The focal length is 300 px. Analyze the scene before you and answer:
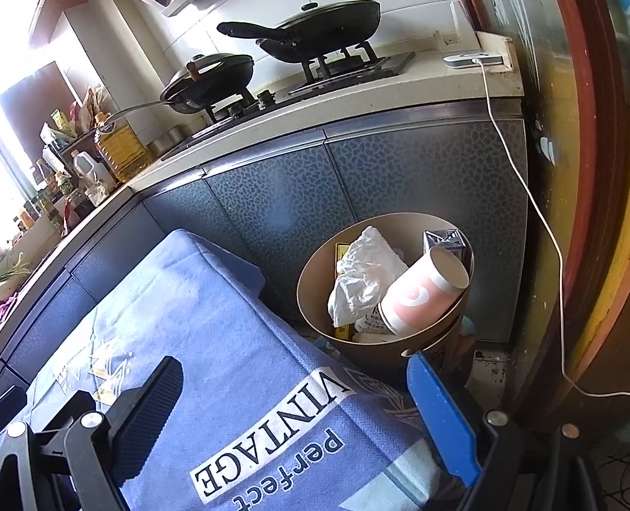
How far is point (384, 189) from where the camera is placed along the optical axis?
56.9cm

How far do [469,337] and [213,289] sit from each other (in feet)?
1.367

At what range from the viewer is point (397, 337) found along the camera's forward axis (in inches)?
11.77

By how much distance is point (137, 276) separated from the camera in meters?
0.487

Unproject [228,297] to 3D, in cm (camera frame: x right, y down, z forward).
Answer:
(-9.9, 4.8, 32.9)

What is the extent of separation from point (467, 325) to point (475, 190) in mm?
242

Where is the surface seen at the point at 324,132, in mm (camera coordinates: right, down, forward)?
(20, -235, 532)

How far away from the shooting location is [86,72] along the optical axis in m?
0.898

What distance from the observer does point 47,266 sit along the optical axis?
0.640 m

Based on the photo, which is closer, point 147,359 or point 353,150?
point 147,359

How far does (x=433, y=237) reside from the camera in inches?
12.83

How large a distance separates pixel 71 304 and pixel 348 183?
895mm

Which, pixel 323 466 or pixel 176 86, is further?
pixel 176 86

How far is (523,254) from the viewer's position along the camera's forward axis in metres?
0.509

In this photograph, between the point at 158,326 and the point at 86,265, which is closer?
the point at 158,326

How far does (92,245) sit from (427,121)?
99.6cm

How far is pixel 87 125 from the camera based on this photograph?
3.231 feet

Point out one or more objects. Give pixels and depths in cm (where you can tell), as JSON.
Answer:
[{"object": "white cable", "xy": [560, 277]}, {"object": "crumpled white wrapper", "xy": [362, 275], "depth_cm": 33.3}, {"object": "pink paper cup", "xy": [420, 294], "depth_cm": 27.4}, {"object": "round tan trash bin", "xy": [311, 296], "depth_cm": 37.4}]
